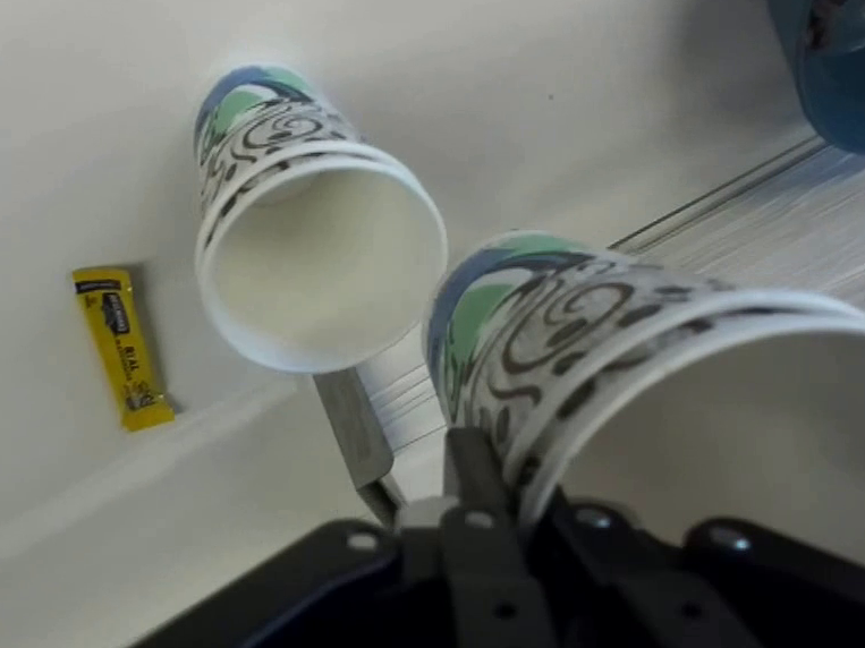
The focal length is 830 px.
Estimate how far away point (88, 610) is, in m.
0.579
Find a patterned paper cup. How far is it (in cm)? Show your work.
Location: (320, 236)
Opposite edges: (213, 321), (368, 145)
Size in the image = √((368 - 213)² + (321 - 145)²) = 235 px
Physical size ≈ 8.3 cm
Depth = focal length × physical size / size in the image = 830 × 8.3 / 235 = 29.3 cm
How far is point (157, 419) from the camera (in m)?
0.469
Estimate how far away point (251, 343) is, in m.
0.316
